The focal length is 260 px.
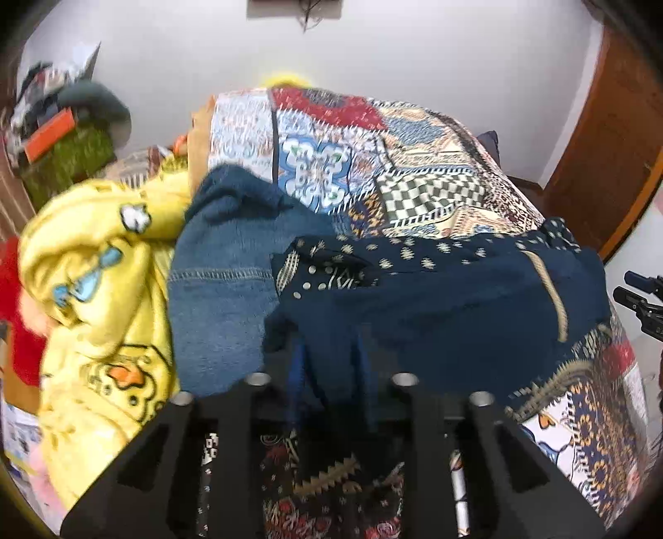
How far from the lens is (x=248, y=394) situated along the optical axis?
0.069m

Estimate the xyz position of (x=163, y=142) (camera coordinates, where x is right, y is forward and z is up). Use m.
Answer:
(-0.920, 1.036, 0.681)

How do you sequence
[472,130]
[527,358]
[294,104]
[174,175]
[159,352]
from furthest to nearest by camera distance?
[472,130]
[294,104]
[174,175]
[159,352]
[527,358]

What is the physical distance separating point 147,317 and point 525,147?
7.259ft

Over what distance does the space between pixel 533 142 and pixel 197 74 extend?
7.299 feet

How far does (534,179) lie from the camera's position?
1.588 meters

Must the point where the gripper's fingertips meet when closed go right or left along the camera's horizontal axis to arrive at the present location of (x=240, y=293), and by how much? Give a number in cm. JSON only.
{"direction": "left", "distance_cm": 9.2}

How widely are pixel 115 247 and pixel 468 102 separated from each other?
1669 mm

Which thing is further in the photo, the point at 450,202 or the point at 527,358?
the point at 450,202

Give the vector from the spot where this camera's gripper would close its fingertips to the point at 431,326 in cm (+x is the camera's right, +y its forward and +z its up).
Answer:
(6.0, 1.2, -0.1)

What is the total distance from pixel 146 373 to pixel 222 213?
0.628 feet

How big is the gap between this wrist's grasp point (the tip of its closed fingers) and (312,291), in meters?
0.127

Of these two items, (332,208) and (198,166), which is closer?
(198,166)

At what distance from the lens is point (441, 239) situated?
0.773 feet

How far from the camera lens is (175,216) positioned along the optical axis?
266 millimetres

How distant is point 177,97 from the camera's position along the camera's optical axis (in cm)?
86.9

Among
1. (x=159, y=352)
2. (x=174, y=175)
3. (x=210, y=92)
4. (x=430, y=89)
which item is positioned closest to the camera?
(x=159, y=352)

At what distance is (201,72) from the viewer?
813 mm

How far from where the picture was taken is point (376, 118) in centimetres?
48.1

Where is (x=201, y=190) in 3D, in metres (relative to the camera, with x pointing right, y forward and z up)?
(-0.165, 0.279, 0.098)

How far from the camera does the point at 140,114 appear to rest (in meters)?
0.858

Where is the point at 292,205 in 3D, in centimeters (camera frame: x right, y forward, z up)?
(-5.5, 34.3, 8.7)

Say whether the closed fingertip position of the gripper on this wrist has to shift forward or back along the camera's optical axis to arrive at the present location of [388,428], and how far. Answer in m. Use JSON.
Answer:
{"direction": "back", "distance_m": 0.068}

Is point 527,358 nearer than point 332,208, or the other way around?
point 527,358

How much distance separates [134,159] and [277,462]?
0.838 m

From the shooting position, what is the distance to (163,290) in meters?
0.232

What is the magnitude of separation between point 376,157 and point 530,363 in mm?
405
